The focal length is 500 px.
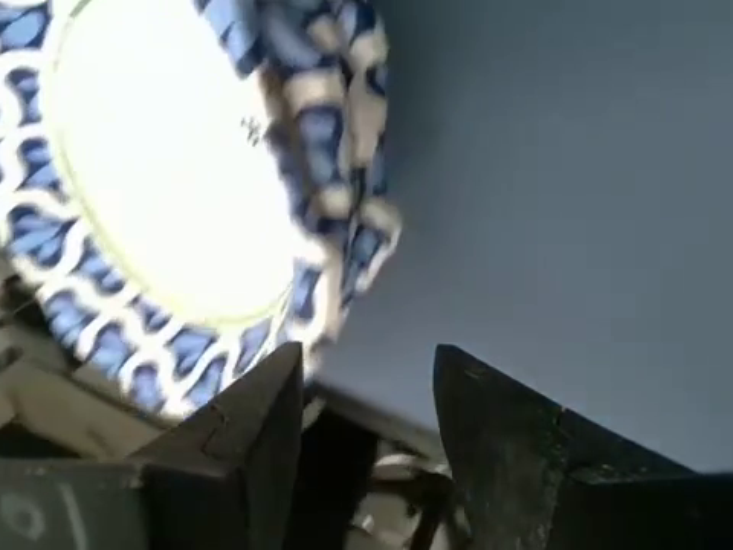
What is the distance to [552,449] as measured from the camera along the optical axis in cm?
6.3

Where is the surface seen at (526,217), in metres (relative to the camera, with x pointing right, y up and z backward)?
(0.053, 0.019, -0.172)

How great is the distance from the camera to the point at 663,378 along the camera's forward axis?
0.591ft

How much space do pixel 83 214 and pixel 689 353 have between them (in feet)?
0.760

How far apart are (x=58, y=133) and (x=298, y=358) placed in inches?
6.29

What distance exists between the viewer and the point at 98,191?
19.3cm

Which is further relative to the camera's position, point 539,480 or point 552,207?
point 552,207

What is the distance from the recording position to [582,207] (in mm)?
163

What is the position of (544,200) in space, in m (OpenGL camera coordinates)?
(0.058, 0.024, -0.167)

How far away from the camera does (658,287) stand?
0.166m

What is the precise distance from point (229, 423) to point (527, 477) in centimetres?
4.0

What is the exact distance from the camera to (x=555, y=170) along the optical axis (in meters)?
0.161

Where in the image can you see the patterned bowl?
(164, 199)

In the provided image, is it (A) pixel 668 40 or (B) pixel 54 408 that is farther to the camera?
(B) pixel 54 408

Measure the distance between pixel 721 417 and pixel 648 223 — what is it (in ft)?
0.250

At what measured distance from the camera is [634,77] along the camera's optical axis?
0.142m

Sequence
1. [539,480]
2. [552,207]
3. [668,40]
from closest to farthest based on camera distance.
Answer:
[539,480] → [668,40] → [552,207]

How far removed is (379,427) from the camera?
247 millimetres
